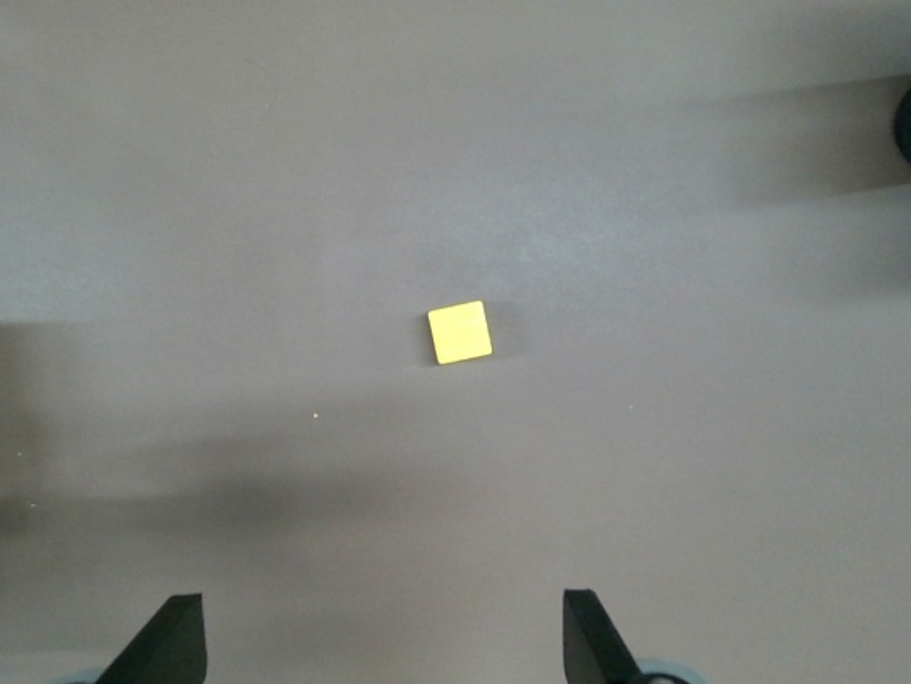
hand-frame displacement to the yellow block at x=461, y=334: 0.05 m to the right, 0.06 m up, 0.40 m forward
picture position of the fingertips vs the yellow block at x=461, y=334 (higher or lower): lower
